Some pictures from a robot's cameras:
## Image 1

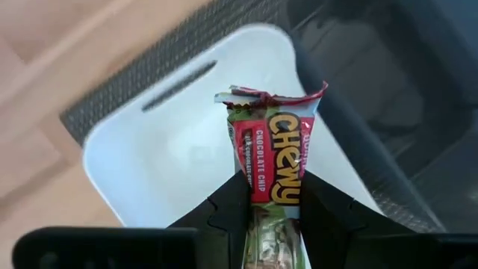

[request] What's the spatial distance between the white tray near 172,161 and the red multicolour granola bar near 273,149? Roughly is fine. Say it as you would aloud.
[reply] Fourteen centimetres
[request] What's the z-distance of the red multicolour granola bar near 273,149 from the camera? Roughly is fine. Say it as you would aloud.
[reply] Nine centimetres
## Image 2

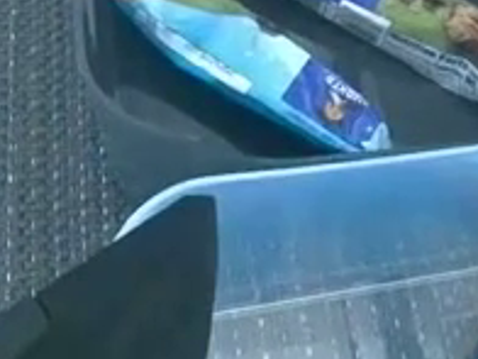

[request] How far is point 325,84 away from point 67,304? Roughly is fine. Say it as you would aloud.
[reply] Eighteen centimetres
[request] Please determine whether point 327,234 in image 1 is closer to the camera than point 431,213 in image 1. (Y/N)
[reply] Y
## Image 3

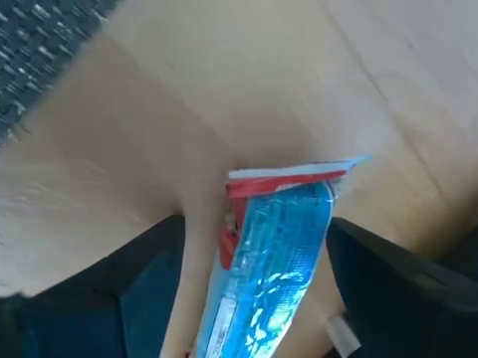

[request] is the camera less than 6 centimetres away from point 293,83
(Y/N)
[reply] N
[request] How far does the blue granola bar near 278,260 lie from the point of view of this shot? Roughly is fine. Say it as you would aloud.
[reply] Ten centimetres
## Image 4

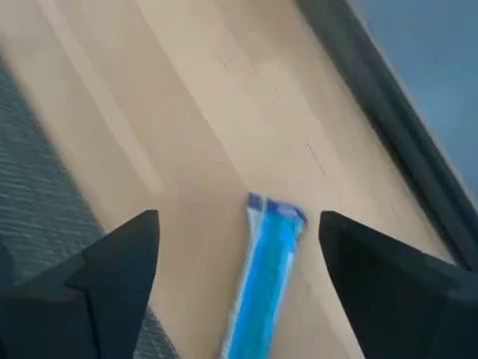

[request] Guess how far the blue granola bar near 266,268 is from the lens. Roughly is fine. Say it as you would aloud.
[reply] Twenty centimetres
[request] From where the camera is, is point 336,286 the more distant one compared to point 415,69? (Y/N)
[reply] N
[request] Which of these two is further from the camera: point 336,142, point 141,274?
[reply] Point 336,142
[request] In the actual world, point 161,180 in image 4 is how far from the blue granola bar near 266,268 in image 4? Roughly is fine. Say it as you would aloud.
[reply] Nine centimetres
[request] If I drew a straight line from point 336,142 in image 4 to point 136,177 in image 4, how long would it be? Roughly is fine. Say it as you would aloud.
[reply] Fourteen centimetres
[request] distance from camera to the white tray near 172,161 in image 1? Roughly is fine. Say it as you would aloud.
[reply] Twenty-one centimetres
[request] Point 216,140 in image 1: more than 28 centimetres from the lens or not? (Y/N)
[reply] N
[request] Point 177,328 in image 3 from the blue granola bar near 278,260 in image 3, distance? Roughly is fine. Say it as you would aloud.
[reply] Five centimetres
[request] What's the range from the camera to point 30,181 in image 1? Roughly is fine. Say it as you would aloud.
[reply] Twenty-one centimetres
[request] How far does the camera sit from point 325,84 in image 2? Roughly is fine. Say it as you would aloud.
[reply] Twenty-four centimetres
